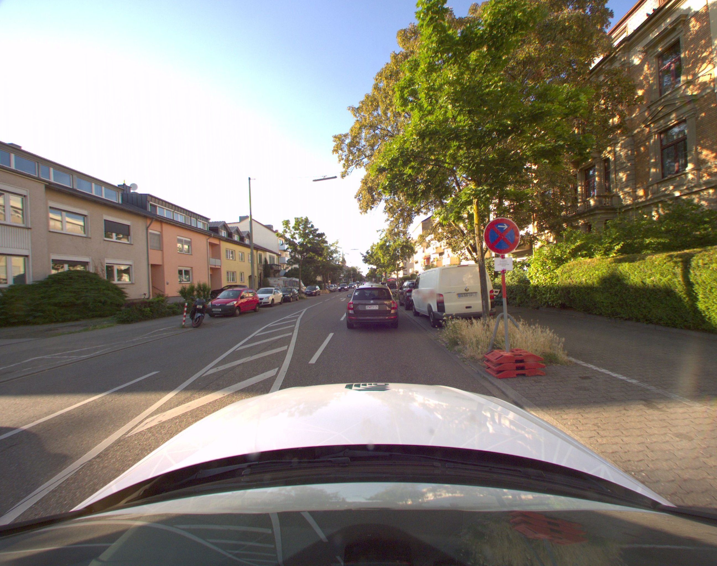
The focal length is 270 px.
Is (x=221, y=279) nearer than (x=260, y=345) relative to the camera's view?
No

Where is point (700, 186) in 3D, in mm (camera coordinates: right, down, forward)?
(14082, -3901, 11211)

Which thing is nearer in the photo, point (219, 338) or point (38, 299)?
point (219, 338)

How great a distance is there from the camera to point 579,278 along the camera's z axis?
27.0 feet

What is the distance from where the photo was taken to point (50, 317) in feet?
43.6

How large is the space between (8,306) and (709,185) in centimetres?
3109

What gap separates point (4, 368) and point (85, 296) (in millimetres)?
11232

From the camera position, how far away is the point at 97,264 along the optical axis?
18583mm

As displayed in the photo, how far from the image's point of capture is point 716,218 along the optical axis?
371 inches

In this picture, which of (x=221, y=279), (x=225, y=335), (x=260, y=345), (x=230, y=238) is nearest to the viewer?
(x=260, y=345)

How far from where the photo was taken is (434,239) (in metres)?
18.8

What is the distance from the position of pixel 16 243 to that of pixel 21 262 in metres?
1.60

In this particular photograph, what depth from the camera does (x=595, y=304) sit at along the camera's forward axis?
312 inches

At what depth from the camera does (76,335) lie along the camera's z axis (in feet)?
32.6

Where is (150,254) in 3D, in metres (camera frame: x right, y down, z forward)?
(-18.50, -2.27, 23.30)

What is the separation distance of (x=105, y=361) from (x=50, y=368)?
2.89ft

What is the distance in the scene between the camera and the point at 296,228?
2854 cm

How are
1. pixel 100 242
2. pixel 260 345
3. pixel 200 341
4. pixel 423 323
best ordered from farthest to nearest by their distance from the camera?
pixel 100 242, pixel 423 323, pixel 200 341, pixel 260 345

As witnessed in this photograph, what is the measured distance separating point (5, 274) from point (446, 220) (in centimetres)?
2295

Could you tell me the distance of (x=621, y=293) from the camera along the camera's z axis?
6.93m

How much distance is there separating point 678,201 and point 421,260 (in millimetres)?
52734

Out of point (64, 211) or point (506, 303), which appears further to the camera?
point (64, 211)

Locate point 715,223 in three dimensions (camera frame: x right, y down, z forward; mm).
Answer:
(12880, -2074, 9827)
